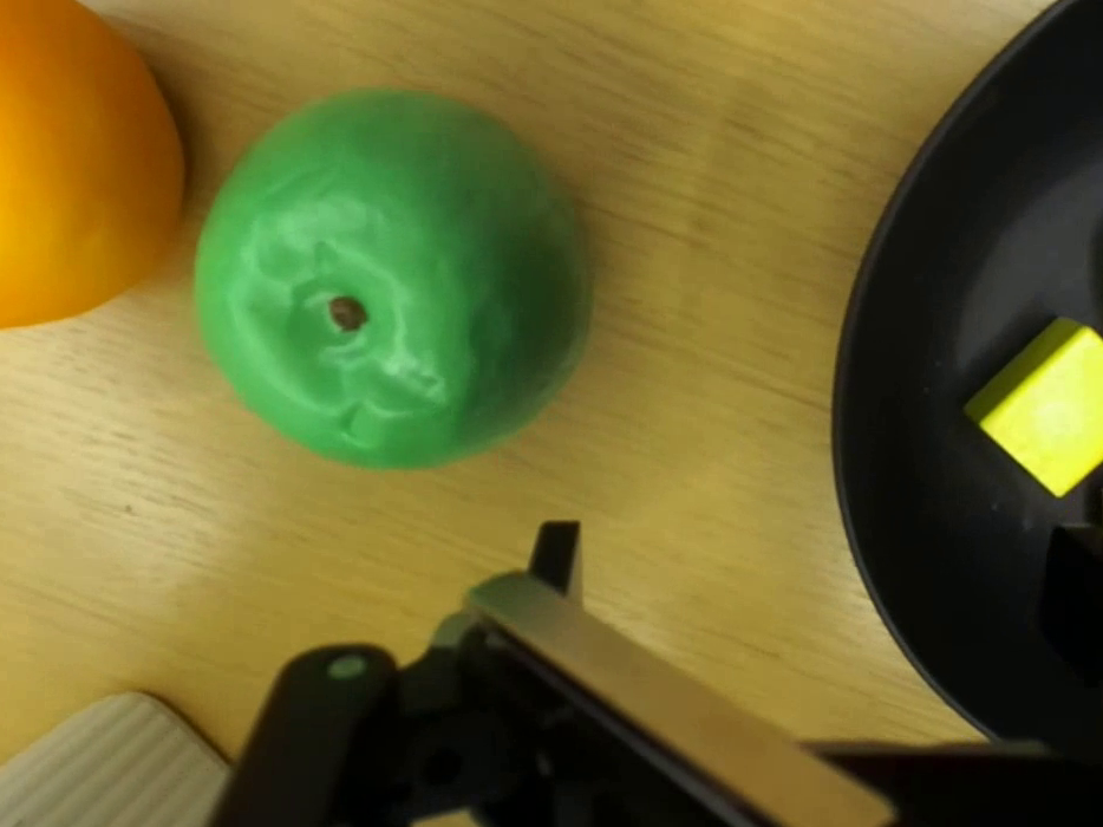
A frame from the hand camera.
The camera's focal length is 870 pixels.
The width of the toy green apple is 73 millimetres.
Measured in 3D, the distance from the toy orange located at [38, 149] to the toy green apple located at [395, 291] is 86 millimetres.
